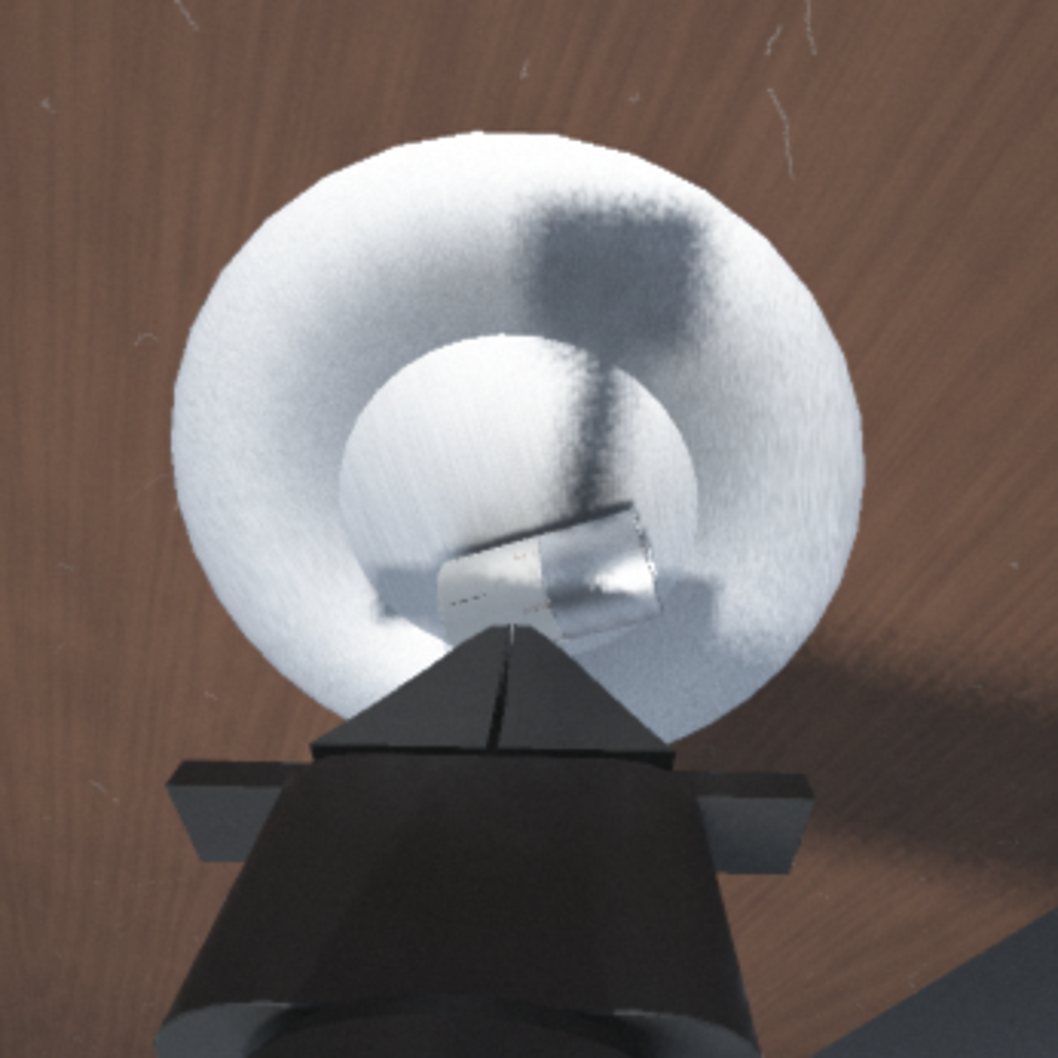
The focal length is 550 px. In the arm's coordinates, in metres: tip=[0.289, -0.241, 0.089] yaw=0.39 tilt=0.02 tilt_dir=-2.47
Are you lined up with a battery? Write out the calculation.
Battery: at (554, 582)
Going straight down, the gripper lands at: (518, 607)
Error right in the picture ≈ 0.009 m
Error up in the picture ≈ 0.007 m
Picture right, in the arm's axes = (cos(yaw), sin(yaw)) = (cos(0.39), sin(0.39)) = (0.925, 0.380)
Picture up, in the arm's axes = (-sin(yaw), cos(yaw)) = (-0.380, 0.925)
Move = error right × picture right + error up × picture up = 0.009 × (0.925, 0.380) + 0.007 × (-0.380, 0.925) = (0.006, 0.010) m
New position = tip + move = (0.289, -0.241) + (0.006, 0.010) = (0.295, -0.231) m
Distance to move = √(0.006² + 0.010²) = 0.012 m
Lined up (within 0.02 m)? 0.012 < 0.02, so yes
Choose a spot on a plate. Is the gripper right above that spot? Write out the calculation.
Plate: at (515, 411)
Going straight down, the gripper lands at: (518, 607)
Error right in the picture ≈ -0.003 m
Error up in the picture ≈ 0.047 m
Picture right, in the arm's axes = (cos(yaw), sin(yaw)) = (cos(0.39), sin(0.39)) = (0.925, 0.380)
Picture up, in the arm's axes = (-sin(yaw), cos(yaw)) = (-0.380, 0.925)
Move = error right × picture right + error up × picture up = -0.003 × (0.925, 0.380) + 0.047 × (-0.380, 0.925) = (-0.021, 0.042) m
New position = tip + move = (0.289, -0.241) + (-0.021, 0.042) = (0.268, -0.199) m
Distance to move = √((-0.021)² + 0.042²) = 0.047 m
Lined up (within 0.02 m)? 0.047 ≥ 0.02, so no
